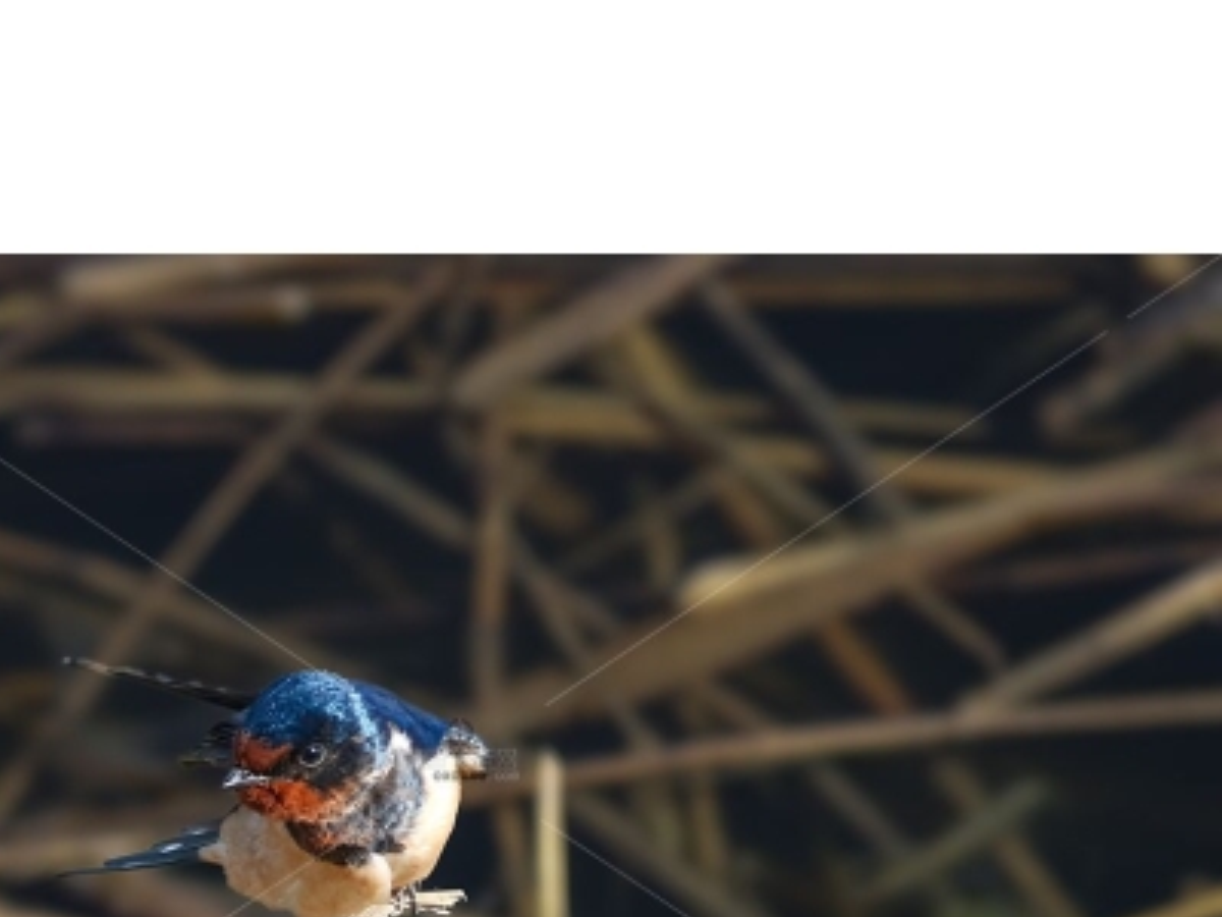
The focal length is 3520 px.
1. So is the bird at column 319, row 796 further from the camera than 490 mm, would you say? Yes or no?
Yes.
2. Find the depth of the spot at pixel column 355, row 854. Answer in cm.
Roughly 84.3 cm.
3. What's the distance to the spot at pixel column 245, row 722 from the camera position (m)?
Close to 0.835 m.
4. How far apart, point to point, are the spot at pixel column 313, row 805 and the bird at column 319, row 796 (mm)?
They're about 3 mm apart.
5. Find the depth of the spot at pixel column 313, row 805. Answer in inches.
It's roughly 33.1 in from the lens.
